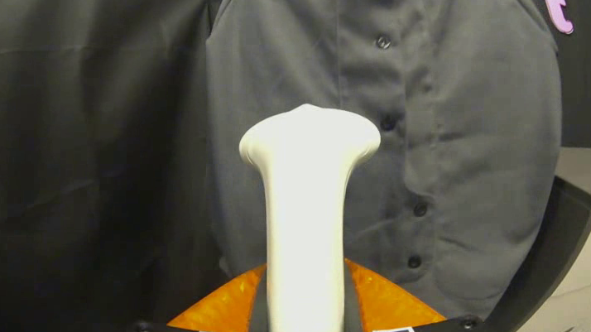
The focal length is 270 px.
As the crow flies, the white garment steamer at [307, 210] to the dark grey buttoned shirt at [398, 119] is eight inches.
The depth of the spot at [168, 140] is thirty-three inches.
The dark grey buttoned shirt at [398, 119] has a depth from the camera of eleven inches.
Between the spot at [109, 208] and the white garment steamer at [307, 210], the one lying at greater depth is the spot at [109, 208].
